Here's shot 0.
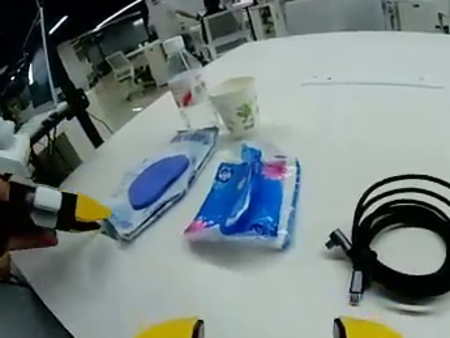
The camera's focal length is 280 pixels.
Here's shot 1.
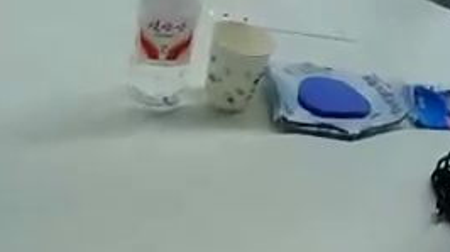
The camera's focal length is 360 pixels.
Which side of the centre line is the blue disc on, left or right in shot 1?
right
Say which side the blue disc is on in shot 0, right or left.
left
